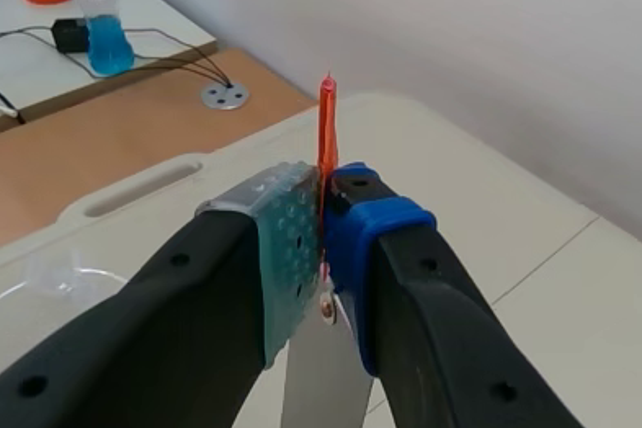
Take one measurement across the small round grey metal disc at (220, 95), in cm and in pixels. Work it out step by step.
Real span ≈ 7.5 cm
Edge pixels: (201, 95), (249, 95)
Apparent span = 249 - 201 = 48 px
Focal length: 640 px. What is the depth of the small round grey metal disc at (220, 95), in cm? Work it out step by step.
Distance = focal length · real span / apparent span = 640 · 7.5 / 48 = 100.0 cm
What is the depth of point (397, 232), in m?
0.101
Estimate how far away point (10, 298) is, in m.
0.346
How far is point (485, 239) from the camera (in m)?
0.518
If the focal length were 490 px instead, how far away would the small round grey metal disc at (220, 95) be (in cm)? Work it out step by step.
Distance = focal length · real span / apparent span = 490 · 7.5 / 48 = 76.6 cm
